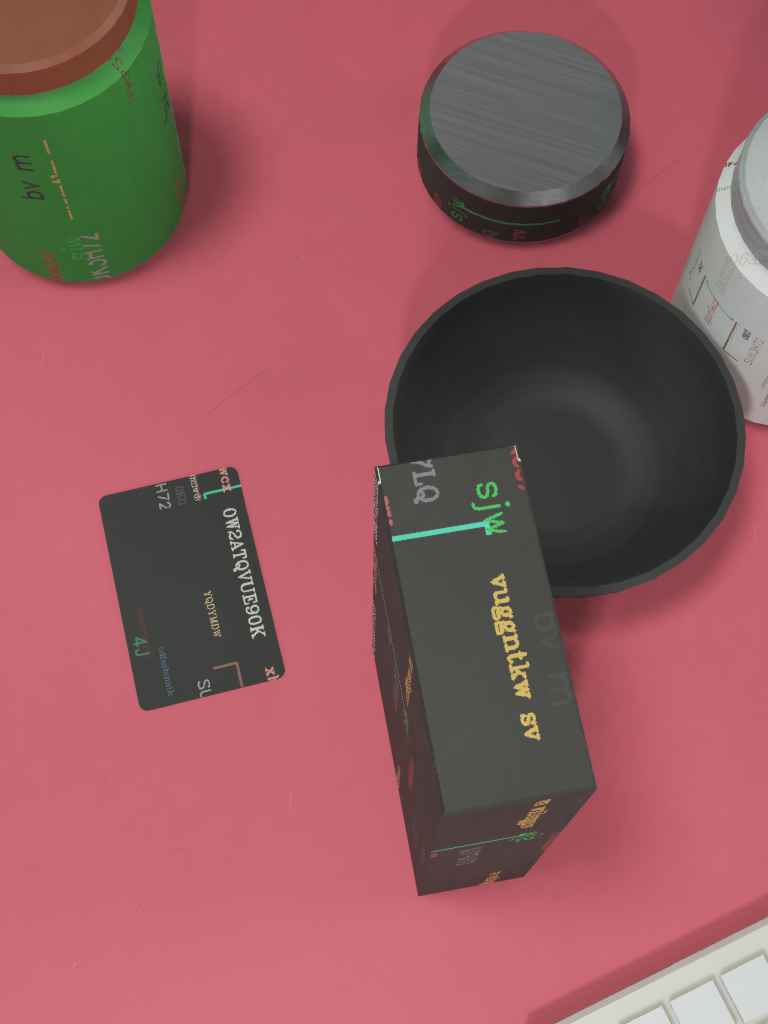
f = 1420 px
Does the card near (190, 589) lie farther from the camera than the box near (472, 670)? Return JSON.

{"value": true}

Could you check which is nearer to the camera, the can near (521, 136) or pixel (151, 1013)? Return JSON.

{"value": "pixel (151, 1013)"}

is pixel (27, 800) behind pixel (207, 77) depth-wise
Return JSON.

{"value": false}

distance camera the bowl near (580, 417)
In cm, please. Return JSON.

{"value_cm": 55.2}

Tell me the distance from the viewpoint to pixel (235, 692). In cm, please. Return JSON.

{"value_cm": 51.5}

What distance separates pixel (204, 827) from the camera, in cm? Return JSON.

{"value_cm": 49.7}

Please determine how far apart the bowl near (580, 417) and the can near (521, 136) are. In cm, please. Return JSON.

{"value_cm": 11.4}

